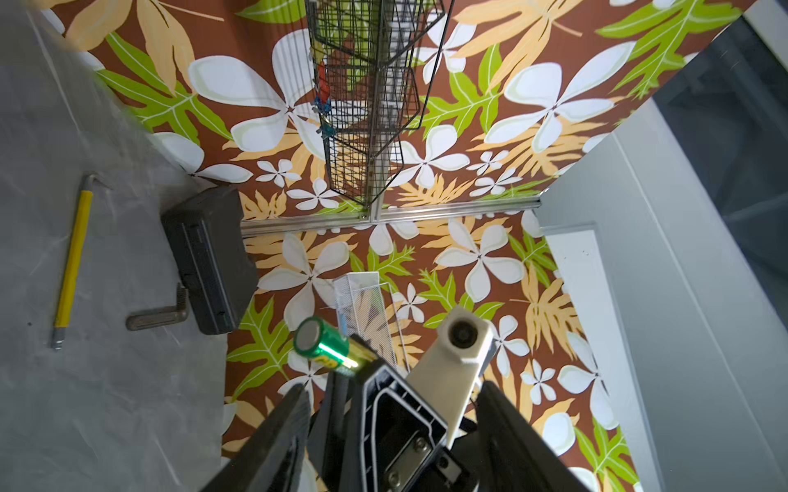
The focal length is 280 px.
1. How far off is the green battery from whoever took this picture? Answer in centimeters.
9.8 cm.
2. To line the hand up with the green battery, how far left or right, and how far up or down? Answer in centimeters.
Left by 2.5 cm / up by 1.4 cm.
